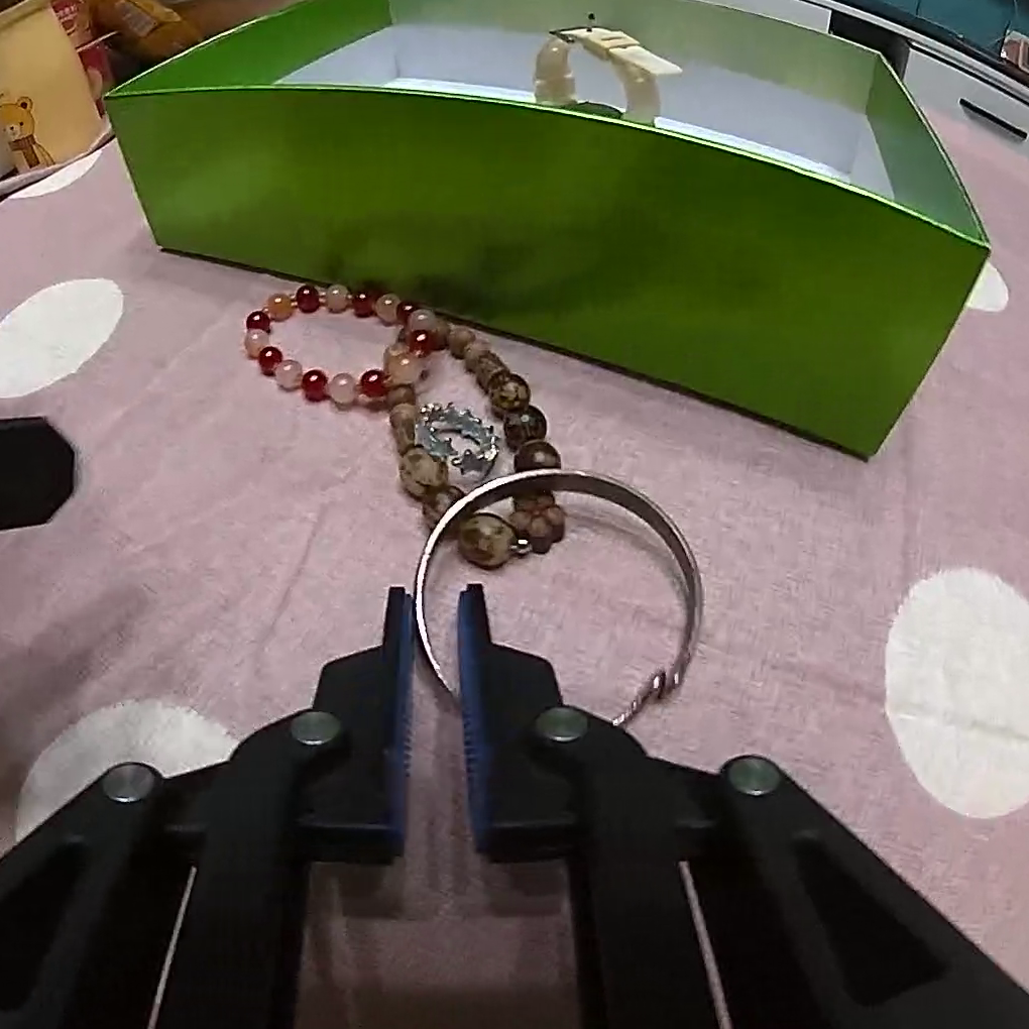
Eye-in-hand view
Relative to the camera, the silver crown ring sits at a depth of 6.2 in.
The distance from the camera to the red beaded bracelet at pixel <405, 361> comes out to 6.5 in.
